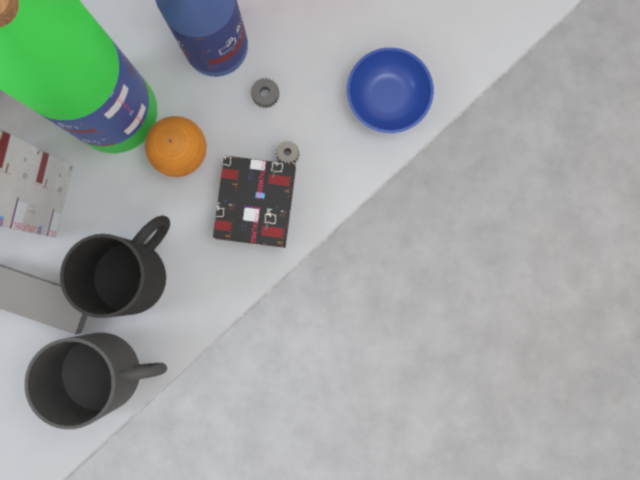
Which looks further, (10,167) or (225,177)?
(225,177)

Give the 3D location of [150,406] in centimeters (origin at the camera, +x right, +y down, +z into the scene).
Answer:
(-32.4, 31.8, 151.1)

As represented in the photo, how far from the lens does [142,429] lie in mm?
1508

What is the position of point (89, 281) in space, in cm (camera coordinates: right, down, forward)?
(-22.5, 4.0, 77.0)

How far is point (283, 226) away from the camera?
0.767 m

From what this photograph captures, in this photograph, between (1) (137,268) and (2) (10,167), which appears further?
(1) (137,268)

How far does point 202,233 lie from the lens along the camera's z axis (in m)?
0.795

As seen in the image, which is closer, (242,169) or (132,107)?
(132,107)

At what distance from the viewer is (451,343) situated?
151.9cm

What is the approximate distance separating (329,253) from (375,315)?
14.9 centimetres

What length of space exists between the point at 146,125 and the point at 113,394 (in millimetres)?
262

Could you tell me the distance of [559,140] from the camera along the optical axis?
5.072 ft

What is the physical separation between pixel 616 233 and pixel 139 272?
1062 millimetres

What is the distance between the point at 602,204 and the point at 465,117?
0.315m

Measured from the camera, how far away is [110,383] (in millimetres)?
781

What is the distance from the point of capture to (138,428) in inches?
59.37

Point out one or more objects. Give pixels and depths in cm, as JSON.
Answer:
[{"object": "gear", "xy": [265, 86], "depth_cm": 79.2}]

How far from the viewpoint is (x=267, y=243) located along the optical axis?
0.766 metres
